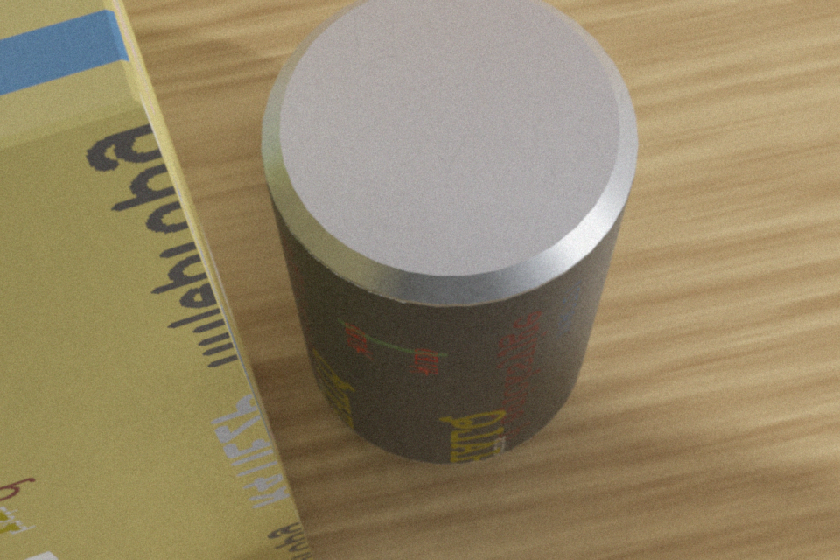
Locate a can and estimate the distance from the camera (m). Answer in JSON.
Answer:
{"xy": [448, 214], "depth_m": 0.249}

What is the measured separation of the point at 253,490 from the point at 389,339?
4.0cm

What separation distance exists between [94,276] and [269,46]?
0.792 ft

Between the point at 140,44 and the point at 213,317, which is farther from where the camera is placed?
the point at 140,44

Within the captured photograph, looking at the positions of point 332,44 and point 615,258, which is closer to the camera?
point 332,44

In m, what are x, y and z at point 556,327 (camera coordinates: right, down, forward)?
(0.028, 0.010, 0.275)

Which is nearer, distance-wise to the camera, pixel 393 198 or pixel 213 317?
pixel 213 317

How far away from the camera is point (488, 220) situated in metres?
0.249

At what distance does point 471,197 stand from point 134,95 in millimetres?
119

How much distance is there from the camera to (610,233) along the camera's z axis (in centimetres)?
25.6

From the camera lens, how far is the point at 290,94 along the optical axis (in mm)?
261

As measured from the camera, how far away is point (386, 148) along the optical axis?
0.839ft

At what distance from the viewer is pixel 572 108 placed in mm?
259

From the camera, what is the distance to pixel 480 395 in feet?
0.961

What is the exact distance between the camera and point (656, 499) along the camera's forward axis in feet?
1.111

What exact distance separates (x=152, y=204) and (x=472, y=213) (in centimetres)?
10.2

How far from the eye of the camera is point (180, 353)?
0.642 ft

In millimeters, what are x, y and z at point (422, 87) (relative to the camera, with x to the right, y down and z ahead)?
(0, -38, 261)
